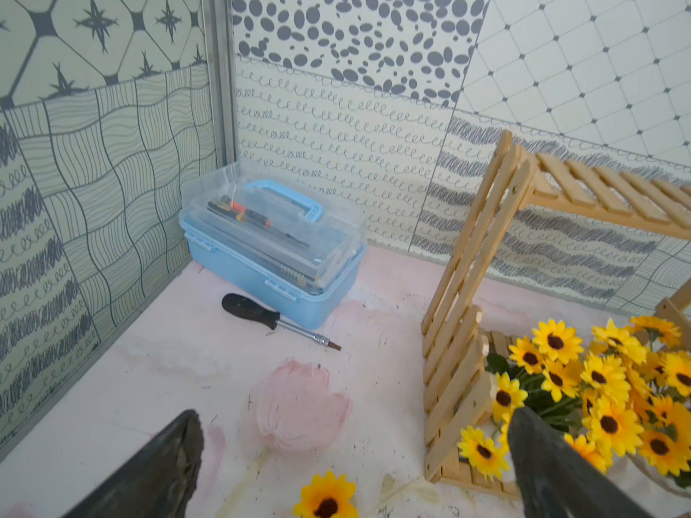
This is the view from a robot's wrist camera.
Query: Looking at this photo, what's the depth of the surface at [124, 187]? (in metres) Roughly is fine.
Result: 0.42
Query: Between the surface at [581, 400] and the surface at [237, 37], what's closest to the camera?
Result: surface at [581, 400]
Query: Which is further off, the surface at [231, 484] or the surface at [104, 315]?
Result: surface at [104, 315]
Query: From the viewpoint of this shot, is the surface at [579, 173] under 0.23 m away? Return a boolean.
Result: False
